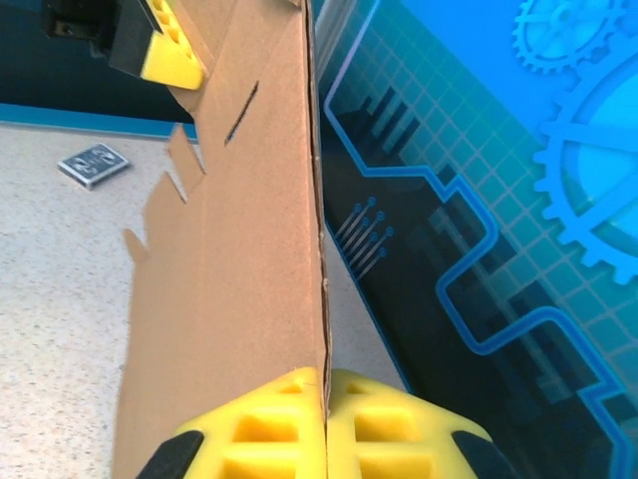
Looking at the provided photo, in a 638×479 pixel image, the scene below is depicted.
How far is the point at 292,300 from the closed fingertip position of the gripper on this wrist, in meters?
0.04

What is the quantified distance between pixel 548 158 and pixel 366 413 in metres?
0.51

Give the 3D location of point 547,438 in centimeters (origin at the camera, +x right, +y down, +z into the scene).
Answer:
(29.1, 24.9, 49.4)

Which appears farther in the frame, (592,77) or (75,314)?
(75,314)

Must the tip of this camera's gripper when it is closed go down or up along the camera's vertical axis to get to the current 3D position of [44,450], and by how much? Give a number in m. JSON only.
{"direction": "down", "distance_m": 0.187}

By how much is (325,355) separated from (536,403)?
1.770 feet

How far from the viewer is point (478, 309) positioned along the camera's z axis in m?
0.57

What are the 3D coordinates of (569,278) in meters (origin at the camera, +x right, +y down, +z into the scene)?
(0.301, 0.043, 0.466)

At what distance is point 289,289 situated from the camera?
0.14m

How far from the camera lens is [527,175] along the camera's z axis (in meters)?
0.50

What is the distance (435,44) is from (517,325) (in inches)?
17.47

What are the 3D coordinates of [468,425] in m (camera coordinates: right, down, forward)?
(0.025, 0.031, 0.065)

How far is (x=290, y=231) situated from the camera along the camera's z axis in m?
0.14

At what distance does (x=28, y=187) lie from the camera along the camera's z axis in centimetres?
59.8

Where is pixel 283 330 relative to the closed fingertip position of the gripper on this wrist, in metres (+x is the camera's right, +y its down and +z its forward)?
(-0.014, -0.004, 0.043)

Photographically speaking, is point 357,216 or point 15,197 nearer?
point 15,197

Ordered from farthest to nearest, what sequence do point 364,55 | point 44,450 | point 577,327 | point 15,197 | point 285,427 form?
point 364,55
point 15,197
point 577,327
point 44,450
point 285,427

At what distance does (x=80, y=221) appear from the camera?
1.968ft

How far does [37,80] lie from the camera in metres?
0.68

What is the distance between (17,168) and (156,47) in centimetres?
51.6

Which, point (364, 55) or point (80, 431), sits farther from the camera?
point (364, 55)

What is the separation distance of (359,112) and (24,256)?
60.5 cm

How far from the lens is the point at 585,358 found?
455mm

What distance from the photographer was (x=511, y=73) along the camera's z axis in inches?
20.25

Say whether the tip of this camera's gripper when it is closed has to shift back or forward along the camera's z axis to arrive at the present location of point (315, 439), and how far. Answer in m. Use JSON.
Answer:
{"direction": "back", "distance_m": 0.032}

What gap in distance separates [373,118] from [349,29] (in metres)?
0.20

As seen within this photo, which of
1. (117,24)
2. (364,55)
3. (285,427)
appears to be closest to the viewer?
(285,427)
